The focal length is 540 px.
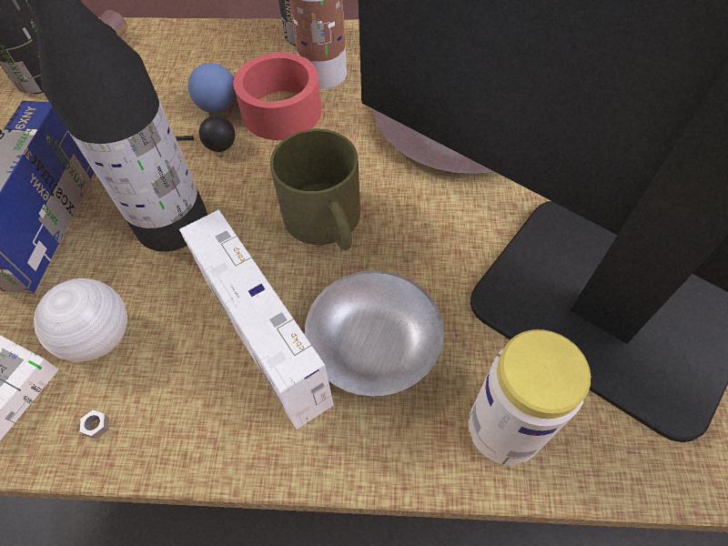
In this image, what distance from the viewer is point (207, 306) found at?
0.516 m

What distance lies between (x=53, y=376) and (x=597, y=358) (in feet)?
1.574

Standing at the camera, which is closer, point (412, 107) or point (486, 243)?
point (412, 107)

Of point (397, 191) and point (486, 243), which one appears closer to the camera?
point (486, 243)

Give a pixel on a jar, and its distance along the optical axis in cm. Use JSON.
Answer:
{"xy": [528, 396], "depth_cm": 32.6}

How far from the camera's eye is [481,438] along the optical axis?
411 millimetres

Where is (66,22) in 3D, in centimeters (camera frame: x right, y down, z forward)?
(-20.0, -16.9, 36.3)

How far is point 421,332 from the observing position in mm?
485

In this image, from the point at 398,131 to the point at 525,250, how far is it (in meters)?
0.205

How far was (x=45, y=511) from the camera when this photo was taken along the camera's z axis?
1065mm

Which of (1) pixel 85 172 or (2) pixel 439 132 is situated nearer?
(2) pixel 439 132

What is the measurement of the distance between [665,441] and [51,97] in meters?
0.547

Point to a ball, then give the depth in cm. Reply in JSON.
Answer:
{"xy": [217, 134], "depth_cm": 59.3}

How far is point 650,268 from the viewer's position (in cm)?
39.7

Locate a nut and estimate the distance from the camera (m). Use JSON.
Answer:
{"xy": [89, 419], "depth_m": 0.453}

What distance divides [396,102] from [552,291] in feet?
0.745

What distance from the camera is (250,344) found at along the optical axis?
1.294 feet

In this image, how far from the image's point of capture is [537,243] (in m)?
0.534

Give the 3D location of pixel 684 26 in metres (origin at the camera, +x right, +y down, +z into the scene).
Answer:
(0.176, -0.135, 0.296)

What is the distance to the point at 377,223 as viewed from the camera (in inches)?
22.20
